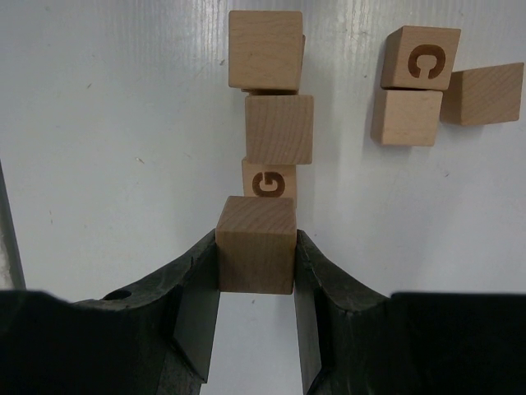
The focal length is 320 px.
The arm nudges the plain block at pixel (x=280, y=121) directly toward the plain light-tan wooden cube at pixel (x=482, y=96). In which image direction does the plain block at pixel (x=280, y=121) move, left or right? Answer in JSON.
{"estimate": "right"}
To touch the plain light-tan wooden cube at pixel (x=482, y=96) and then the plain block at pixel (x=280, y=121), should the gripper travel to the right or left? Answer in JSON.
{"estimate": "left"}
